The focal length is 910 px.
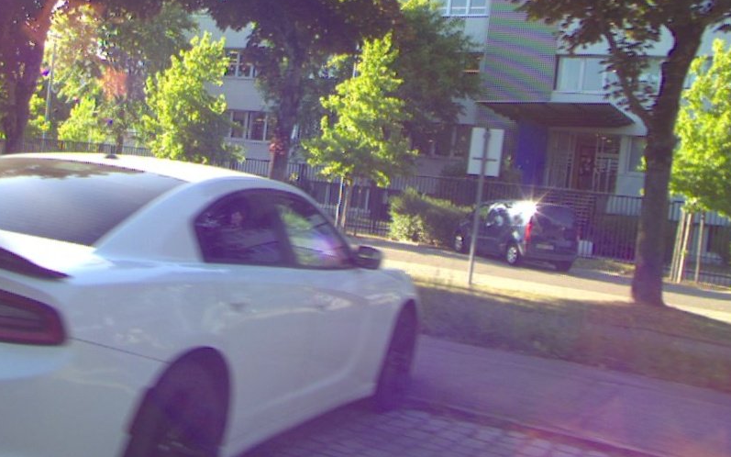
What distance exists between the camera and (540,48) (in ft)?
156

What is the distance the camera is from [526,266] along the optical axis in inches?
1093

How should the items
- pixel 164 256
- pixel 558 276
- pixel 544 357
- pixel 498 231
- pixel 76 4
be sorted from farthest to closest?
pixel 498 231 → pixel 558 276 → pixel 76 4 → pixel 544 357 → pixel 164 256

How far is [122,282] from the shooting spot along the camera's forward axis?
3219 millimetres

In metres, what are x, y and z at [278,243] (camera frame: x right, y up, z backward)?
(-0.45, -0.07, -4.62)

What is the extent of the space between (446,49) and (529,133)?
5308 mm

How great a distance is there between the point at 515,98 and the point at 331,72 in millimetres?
11268

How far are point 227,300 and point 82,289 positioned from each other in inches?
35.7

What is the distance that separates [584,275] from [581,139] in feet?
88.6

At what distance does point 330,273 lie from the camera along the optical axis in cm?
522

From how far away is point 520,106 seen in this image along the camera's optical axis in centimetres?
4245

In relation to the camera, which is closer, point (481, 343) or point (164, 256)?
point (164, 256)

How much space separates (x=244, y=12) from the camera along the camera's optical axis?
53.6 feet

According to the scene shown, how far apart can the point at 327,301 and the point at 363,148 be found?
26682mm

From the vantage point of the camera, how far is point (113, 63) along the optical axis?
53.3m

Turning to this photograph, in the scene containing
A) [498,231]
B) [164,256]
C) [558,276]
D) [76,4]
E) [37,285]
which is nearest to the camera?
[37,285]

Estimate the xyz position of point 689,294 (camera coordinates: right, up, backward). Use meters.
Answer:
(7.78, -1.52, -24.76)

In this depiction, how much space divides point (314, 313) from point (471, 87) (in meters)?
41.4

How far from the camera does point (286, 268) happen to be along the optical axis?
180 inches

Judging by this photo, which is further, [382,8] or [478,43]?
[478,43]

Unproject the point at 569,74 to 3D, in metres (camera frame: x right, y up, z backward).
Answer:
(10.45, 7.90, -50.98)

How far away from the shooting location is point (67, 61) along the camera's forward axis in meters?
49.5

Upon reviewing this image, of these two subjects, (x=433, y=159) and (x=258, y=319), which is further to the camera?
(x=433, y=159)
